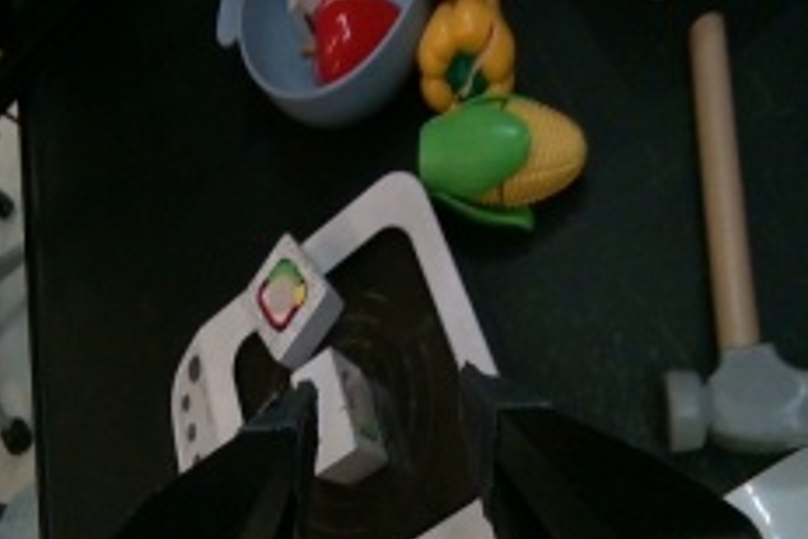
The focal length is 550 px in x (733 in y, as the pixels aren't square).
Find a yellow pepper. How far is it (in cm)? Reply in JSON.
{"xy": [466, 47], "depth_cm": 27.4}
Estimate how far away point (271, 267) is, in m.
0.279
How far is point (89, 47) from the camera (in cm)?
49.7
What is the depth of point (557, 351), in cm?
26.2
